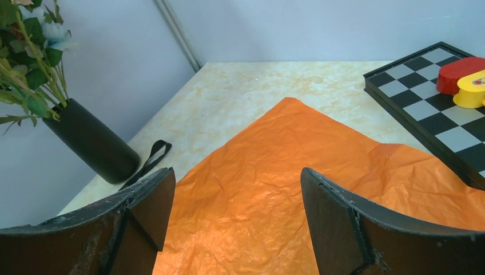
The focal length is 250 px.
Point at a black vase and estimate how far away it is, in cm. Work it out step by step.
Pixel: (98, 146)
Endpoints: (54, 107), (131, 176)
Span in the image = sqrt((131 - 54)**2 + (176 - 107)**2) = 103 px
True span ~ 22.1 cm
Depth = focal length * true span / span in the image = 250 * 22.1 / 103 = 53.6 cm
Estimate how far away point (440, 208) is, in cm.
30.9
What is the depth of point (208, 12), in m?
0.740
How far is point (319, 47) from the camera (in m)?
0.633
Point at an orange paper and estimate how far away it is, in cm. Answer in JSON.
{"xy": [238, 233], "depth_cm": 40.2}
